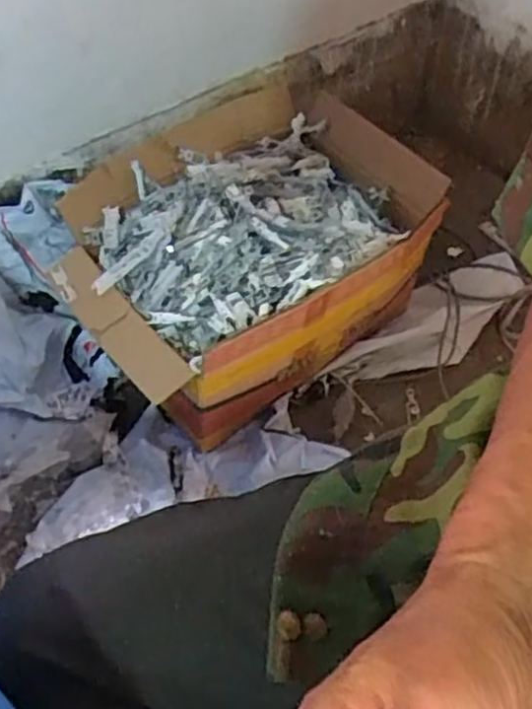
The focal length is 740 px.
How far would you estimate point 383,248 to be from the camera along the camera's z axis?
103.0cm

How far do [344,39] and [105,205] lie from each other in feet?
1.69

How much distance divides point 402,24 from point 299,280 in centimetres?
61.2

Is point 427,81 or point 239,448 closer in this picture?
point 239,448

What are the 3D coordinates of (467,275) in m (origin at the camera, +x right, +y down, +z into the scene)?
(0.317, -0.124, 1.161)

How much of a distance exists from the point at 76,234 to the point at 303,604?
70.5 centimetres

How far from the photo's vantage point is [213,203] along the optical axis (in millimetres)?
997

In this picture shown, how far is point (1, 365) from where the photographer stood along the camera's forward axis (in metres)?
0.95

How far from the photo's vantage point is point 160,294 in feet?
3.11

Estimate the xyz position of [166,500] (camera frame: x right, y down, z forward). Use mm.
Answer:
(-134, 196, 1002)

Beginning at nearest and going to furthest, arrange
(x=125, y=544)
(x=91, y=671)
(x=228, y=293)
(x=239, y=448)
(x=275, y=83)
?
(x=91, y=671) → (x=125, y=544) → (x=228, y=293) → (x=239, y=448) → (x=275, y=83)

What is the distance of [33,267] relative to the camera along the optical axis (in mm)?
1027

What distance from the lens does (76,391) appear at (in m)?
1.02

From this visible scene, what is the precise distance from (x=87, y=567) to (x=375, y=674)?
0.890 ft

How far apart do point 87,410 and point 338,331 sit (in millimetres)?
362

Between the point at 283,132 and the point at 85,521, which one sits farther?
the point at 283,132

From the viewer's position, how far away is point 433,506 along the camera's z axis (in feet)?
1.39

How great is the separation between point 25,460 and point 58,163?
0.41m

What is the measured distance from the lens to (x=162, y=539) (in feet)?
1.61

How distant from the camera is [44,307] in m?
1.09

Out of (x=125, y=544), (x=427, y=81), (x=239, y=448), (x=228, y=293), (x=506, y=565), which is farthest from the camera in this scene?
(x=427, y=81)

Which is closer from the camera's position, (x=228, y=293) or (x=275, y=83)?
(x=228, y=293)

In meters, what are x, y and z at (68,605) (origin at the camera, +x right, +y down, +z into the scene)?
(-0.123, 0.156, 0.463)
